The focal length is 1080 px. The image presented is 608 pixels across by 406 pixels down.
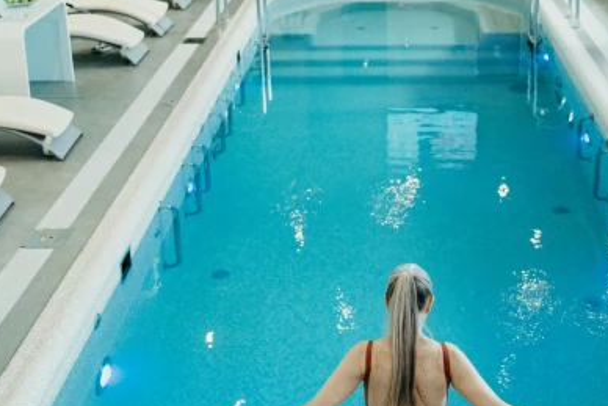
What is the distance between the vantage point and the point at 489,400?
134 inches

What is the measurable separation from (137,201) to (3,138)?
6.23 feet

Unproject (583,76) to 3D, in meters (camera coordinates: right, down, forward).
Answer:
(2.45, -1.11, 9.24)

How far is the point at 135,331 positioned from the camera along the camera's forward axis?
243 inches

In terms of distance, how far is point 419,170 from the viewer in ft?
27.1

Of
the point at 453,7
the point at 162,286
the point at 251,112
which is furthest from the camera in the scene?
the point at 453,7

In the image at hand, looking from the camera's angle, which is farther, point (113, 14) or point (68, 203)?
point (113, 14)

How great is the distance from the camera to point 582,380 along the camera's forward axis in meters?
5.47

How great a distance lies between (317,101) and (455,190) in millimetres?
2548

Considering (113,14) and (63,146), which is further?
(113,14)

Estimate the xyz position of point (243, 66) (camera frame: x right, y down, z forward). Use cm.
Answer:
(-61, -140, 1107)

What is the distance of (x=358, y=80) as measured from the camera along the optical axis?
1062cm

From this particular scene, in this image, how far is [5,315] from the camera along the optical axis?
217 inches

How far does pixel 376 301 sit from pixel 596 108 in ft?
10.8

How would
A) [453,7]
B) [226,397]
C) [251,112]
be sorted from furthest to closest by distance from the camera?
[453,7] → [251,112] → [226,397]

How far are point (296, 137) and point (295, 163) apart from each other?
64 centimetres

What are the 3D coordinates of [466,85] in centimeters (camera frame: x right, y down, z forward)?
(158, -115, 1038)

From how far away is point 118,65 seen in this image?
1011 cm

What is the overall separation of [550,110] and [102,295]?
5.02m

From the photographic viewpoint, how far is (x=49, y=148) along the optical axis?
7574 millimetres

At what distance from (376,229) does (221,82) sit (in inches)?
126

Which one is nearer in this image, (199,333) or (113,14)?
(199,333)

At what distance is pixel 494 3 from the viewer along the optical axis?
13.6 metres
